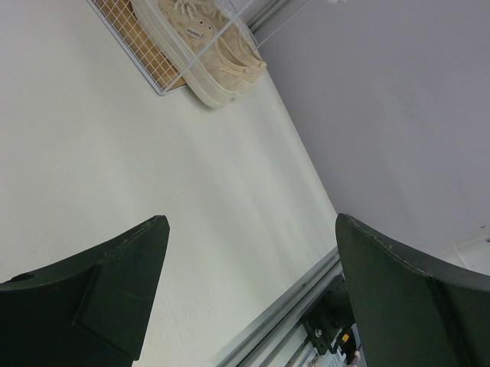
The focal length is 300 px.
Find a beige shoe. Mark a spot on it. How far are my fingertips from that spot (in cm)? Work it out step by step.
Where the fingertips would meet: at (250, 222), depth ≈ 14.9 cm
Beige shoe: at (174, 24), depth ≈ 47.3 cm
Forward = object depth − fingertip depth = 47.3 − 14.9 = 32.4 cm
Right of the fingertips ≈ -12.0 cm
Down from the fingertips ≈ -27.3 cm
Straight-line distance = √(forward² + right² + down²) = √(32.4² + (-12.0)² + (-27.3)²) = 44.0 cm
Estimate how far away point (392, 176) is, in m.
0.76
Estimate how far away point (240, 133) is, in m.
0.60
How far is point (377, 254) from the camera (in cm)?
9.8
